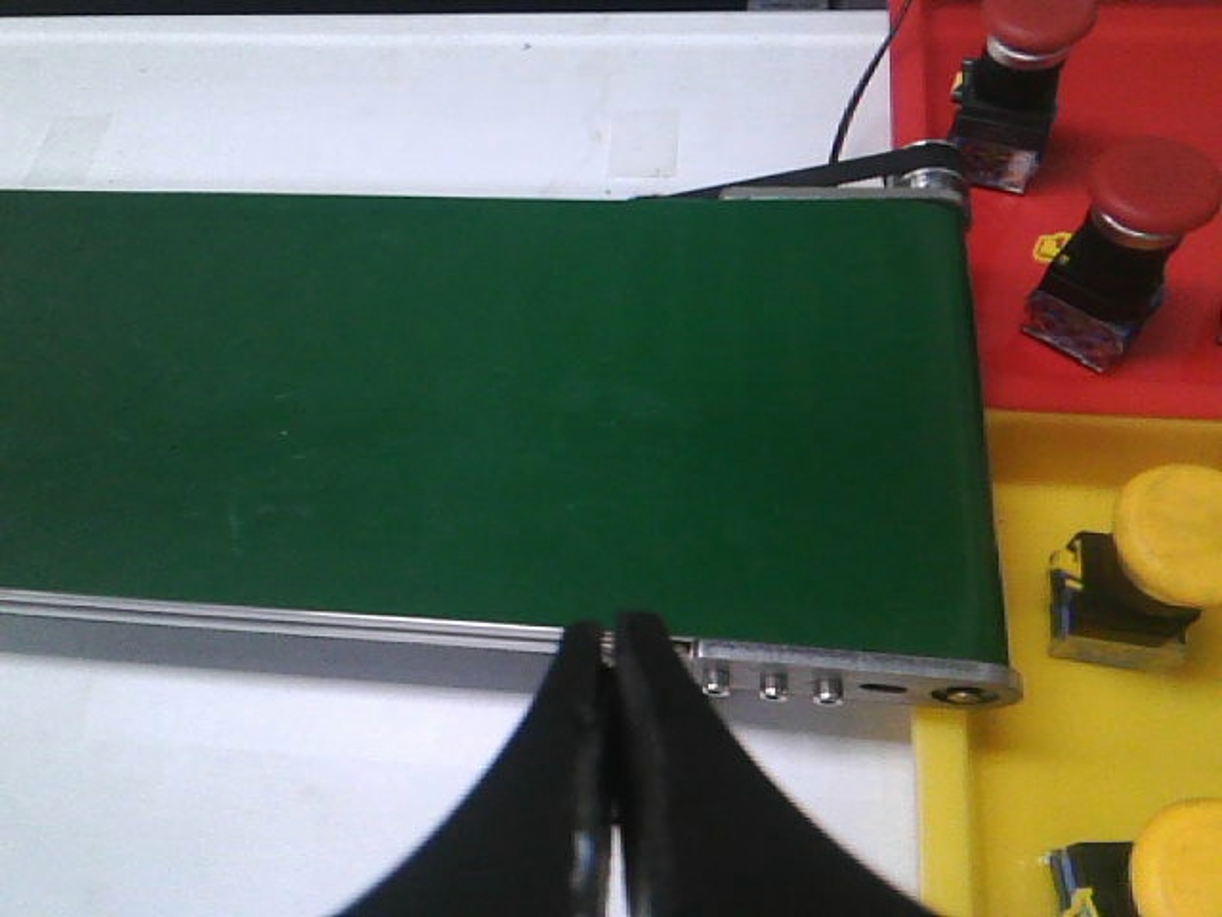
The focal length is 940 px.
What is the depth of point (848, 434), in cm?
26.5
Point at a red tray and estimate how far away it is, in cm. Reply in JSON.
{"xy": [1142, 75], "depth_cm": 41.4}
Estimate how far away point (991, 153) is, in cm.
37.4
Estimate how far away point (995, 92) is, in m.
0.355
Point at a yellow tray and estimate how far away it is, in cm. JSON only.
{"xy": [1100, 746], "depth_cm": 28.4}
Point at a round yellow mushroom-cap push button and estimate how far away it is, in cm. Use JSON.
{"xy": [1169, 511], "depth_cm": 23.7}
